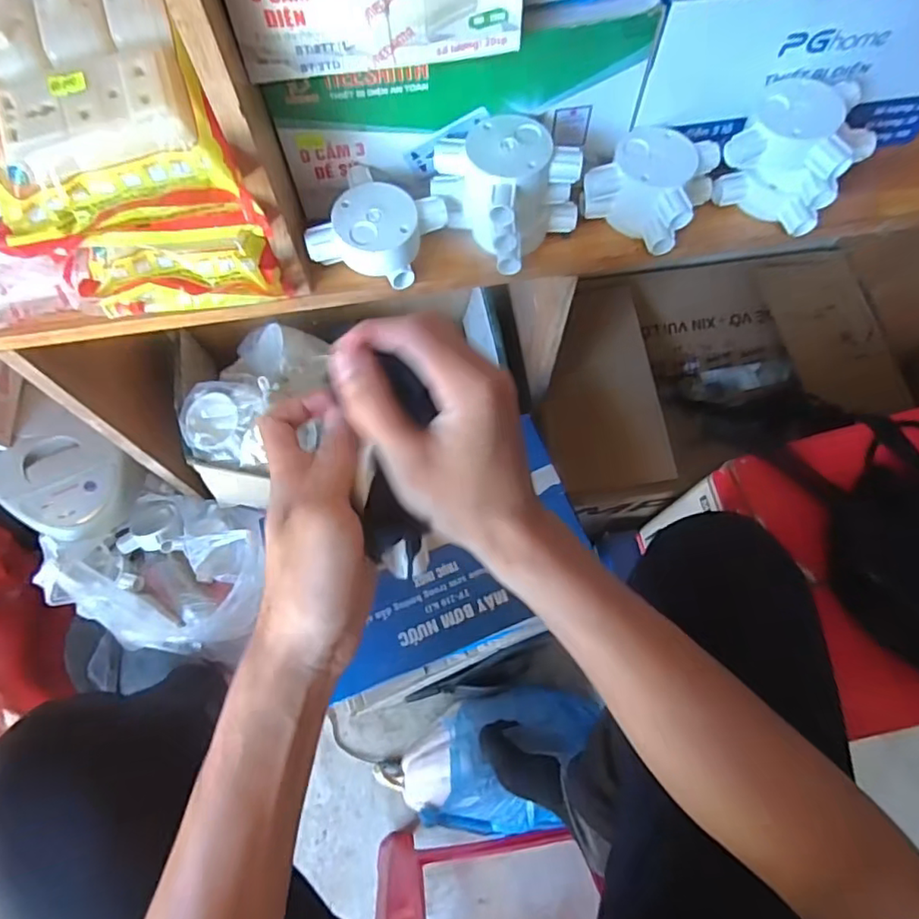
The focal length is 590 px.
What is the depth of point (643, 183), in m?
0.465
